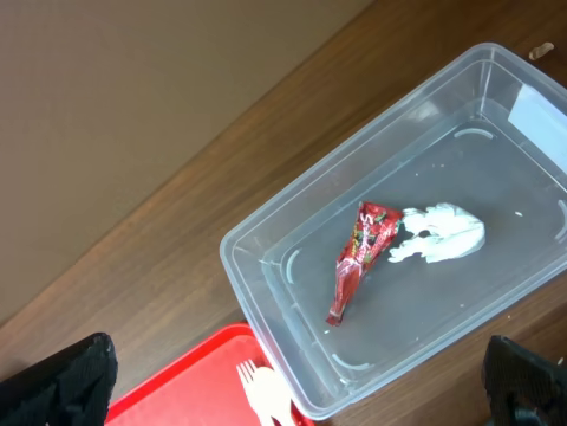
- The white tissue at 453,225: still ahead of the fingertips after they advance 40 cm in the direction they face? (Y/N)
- N
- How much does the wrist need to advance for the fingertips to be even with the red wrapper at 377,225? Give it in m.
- Approx. 0.291 m.
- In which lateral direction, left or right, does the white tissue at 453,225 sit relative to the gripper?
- The answer is right.
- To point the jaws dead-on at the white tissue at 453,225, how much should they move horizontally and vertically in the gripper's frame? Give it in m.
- It's 0.146 m to the right and 0.093 m down in the gripper's frame.
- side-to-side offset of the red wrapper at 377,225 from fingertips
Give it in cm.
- 8.0 cm to the right, roughly.
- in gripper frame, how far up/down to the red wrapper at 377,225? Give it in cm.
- The up/down offset of the red wrapper at 377,225 from the tool axis, in the gripper's own frame, is 10.9 cm down.
